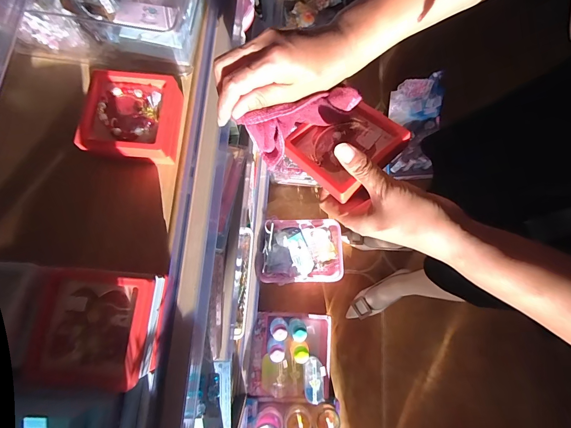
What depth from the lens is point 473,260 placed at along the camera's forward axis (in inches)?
9.26

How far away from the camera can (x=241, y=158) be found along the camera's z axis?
623 millimetres

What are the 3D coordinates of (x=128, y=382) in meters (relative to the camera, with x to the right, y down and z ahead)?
(-0.127, 0.137, 0.249)

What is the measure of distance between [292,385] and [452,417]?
0.506 m

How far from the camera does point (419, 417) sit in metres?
0.951

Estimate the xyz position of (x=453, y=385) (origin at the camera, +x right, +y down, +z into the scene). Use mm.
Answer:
(534, 546, 972)

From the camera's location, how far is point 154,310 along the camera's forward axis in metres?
0.290

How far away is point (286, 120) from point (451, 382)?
41.87 inches

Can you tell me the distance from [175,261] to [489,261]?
11.42 inches

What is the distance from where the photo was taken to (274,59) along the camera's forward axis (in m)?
0.253

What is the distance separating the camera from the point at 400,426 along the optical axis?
3.112ft

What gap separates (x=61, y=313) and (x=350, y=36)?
0.353 metres

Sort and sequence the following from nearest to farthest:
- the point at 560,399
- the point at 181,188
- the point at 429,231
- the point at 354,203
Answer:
the point at 429,231
the point at 354,203
the point at 181,188
the point at 560,399

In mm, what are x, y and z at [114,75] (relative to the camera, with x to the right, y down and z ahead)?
(-188, -153, 337)

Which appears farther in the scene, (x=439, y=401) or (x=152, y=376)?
(x=439, y=401)

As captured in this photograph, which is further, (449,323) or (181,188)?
(449,323)

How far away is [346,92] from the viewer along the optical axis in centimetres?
28.6

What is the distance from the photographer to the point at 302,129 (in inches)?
12.45

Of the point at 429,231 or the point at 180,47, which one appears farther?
the point at 180,47

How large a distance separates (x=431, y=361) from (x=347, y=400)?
0.993 feet

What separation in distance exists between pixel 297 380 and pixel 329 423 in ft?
0.458

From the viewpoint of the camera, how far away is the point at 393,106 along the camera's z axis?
3.384ft

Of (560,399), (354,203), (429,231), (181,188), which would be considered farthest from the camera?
(560,399)
